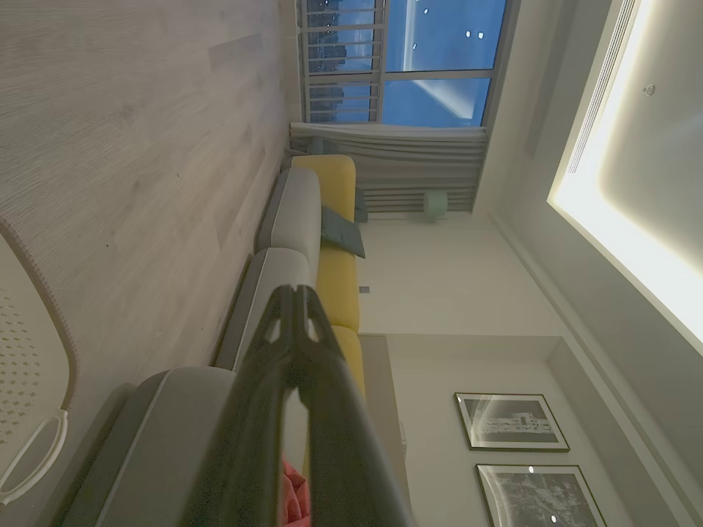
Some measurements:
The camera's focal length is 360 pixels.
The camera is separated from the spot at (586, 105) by 331 cm.
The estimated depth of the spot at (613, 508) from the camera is 241 cm.
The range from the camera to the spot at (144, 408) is 70 cm.
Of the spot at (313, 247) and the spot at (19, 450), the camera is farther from the spot at (313, 247).
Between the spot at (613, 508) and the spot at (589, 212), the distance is 228 cm.
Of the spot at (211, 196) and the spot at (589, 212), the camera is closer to the spot at (211, 196).
